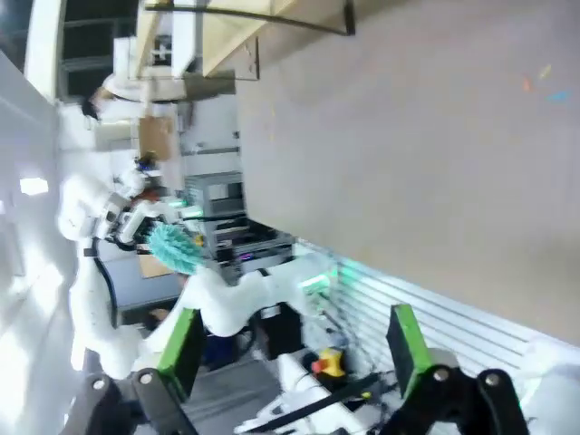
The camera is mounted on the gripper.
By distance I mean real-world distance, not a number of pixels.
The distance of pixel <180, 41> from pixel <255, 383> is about 4.91 m.
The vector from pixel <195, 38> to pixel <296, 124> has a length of 1.41 m.
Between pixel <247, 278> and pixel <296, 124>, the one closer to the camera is pixel <296, 124>.
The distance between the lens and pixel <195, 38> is 1.66 m.
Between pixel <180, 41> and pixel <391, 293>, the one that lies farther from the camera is pixel <180, 41>.
